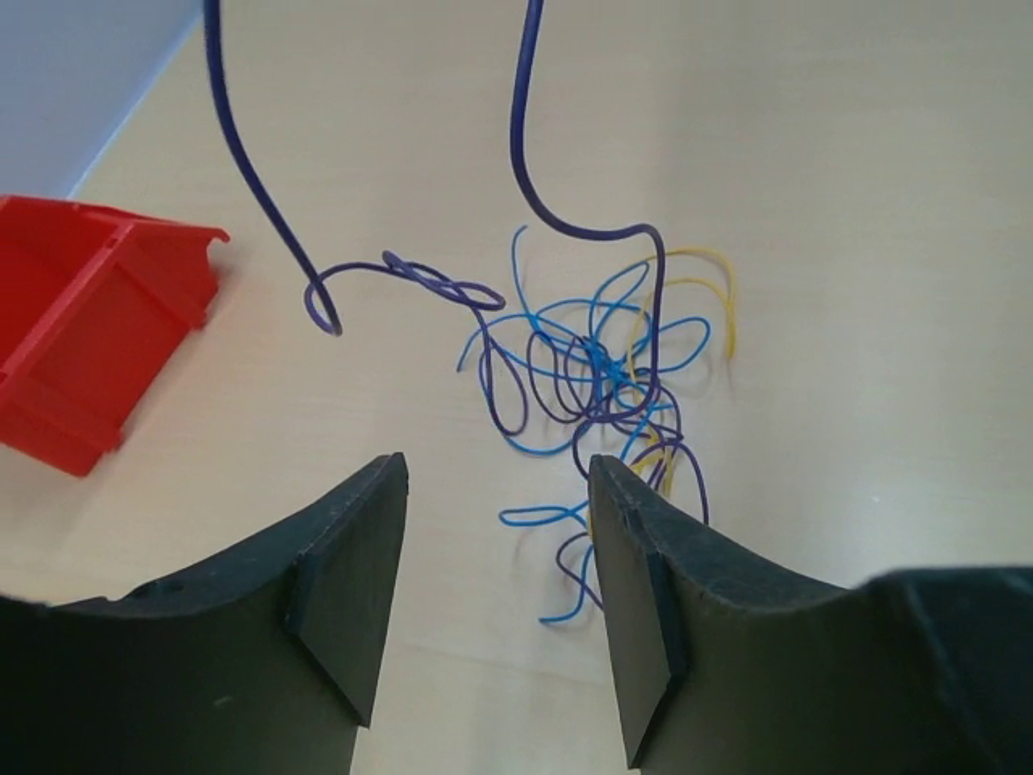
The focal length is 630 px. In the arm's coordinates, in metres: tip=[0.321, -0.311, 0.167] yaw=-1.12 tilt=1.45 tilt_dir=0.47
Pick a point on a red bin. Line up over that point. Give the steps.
Red bin: at (105, 286)
Going straight down, the gripper lands at: (585, 610)
Offset right in the picture ≈ -0.242 m
Offset up in the picture ≈ 0.168 m
Picture right, in the arm's axes = (cos(yaw), sin(yaw)) = (cos(-1.12), sin(-1.12)) = (0.436, -0.900)
Picture up, in the arm's axes = (-sin(yaw), cos(yaw)) = (0.900, 0.436)
Move = offset right × picture right + offset up × picture up = -0.242 × (0.436, -0.900) + 0.168 × (0.900, 0.436) = (0.046, 0.291) m
Goal = tip + move = (0.321, -0.311) + (0.046, 0.291) = (0.367, -0.020) m
Length of the move = √(0.046² + 0.291²) = 0.295 m
Lined up before moving (within 0.02 m)? 0.295 ≥ 0.02, so no
